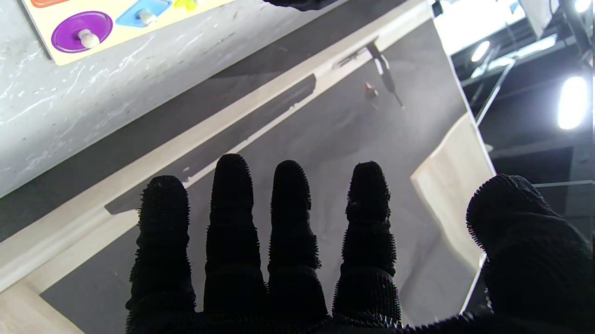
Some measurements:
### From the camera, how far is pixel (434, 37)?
The camera is 104 cm from pixel (434, 37).

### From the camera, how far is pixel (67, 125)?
The camera is 34 cm from pixel (67, 125).

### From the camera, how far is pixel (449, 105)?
The camera is 107 cm from pixel (449, 105).

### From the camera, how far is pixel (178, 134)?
The camera is 53 cm from pixel (178, 134).

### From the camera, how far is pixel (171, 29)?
The camera is 30 cm from pixel (171, 29).

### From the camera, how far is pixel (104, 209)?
The camera is 46 cm from pixel (104, 209).

